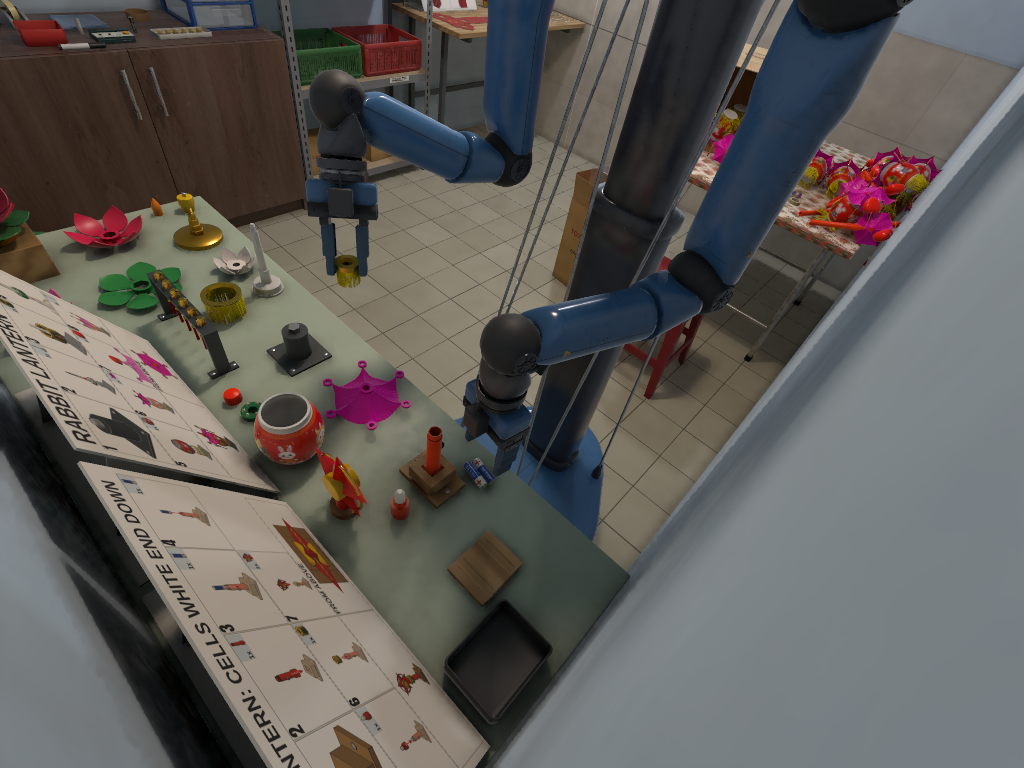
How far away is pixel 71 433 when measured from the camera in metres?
0.465

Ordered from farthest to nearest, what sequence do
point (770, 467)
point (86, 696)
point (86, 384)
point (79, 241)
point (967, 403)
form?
1. point (79, 241)
2. point (86, 384)
3. point (86, 696)
4. point (770, 467)
5. point (967, 403)

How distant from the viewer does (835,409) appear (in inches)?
7.39

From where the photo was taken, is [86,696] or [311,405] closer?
[86,696]

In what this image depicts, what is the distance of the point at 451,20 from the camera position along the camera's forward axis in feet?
9.018

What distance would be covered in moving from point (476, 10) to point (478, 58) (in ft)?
1.577

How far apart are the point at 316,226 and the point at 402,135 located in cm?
212.8

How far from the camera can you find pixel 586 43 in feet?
10.929

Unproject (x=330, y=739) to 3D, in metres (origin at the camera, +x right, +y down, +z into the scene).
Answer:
(-0.142, 0.278, 0.385)

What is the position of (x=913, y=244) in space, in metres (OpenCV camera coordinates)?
(0.358, -0.124, 0.439)

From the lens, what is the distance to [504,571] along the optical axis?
0.698m

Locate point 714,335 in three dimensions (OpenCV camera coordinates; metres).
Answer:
(1.031, -0.247, 2.506)

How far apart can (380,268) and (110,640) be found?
7.191 feet

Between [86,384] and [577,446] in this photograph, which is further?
[577,446]

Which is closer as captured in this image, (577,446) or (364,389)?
(364,389)

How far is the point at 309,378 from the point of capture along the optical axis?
88.7cm

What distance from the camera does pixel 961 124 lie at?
2.330 meters

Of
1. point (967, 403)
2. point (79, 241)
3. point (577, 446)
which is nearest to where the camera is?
point (967, 403)

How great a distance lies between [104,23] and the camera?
6.137 ft

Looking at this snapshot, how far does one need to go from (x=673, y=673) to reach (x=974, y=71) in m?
3.289

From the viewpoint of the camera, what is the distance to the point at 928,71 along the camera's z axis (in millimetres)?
2320

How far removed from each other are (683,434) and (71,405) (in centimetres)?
191.1

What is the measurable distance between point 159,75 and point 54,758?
2.406 m
